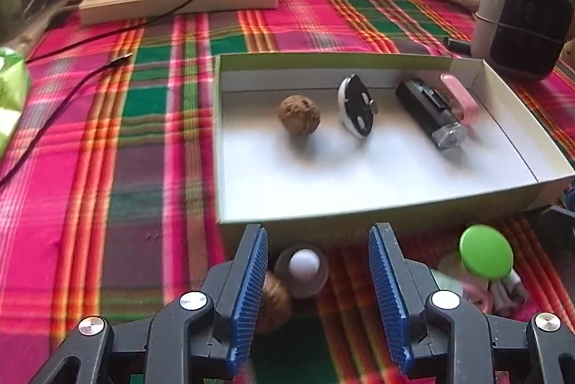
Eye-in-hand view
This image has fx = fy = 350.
How wide should I open the fingers to get around the walnut near [299, 113], in m? Return JSON.
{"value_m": 0.027}
Which one is farther, camera-wise: the walnut near [299, 113] or the power strip? Return JSON.
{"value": "power strip"}
Depth of the small white ball from the viewer, in m? Return JSON.
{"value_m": 0.143}
